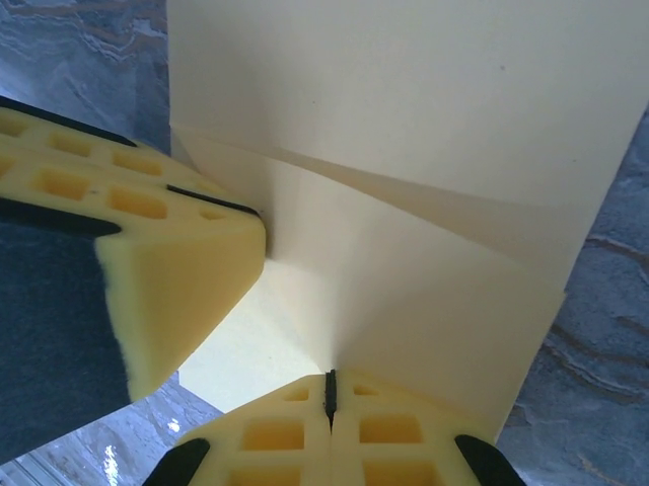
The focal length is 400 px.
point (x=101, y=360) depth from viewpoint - 6.7 centimetres.
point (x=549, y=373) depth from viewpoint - 7.4 centimetres.
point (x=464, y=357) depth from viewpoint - 8.2 centimetres.
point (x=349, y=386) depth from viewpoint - 8.2 centimetres.
